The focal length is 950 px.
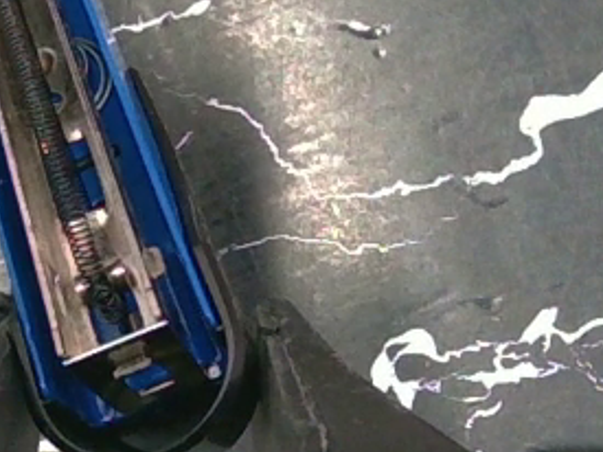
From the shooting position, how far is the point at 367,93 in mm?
210

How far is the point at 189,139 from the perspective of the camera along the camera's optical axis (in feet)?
0.679

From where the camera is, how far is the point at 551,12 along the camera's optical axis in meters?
0.211

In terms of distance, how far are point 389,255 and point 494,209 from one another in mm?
25

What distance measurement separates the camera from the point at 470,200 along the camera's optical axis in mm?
215

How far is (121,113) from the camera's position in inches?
5.48

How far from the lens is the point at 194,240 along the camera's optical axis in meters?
0.136

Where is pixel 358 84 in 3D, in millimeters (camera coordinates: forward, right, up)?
(209, 12, 31)

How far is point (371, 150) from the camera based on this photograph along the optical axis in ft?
0.694

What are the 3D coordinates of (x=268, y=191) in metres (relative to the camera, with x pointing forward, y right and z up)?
(0.210, -0.008, 0.008)

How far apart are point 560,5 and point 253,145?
0.073 meters

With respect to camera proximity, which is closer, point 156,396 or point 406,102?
point 156,396

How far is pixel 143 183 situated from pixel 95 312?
0.021 meters

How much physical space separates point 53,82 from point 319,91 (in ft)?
0.265

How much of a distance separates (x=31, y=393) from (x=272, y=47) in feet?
0.354

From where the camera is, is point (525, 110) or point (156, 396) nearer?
point (156, 396)

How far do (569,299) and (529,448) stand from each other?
0.116 ft

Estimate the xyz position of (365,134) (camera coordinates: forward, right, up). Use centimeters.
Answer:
(21.1, 1.3, 2.0)

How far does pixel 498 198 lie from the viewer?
0.216 m

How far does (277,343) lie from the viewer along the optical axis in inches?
4.67
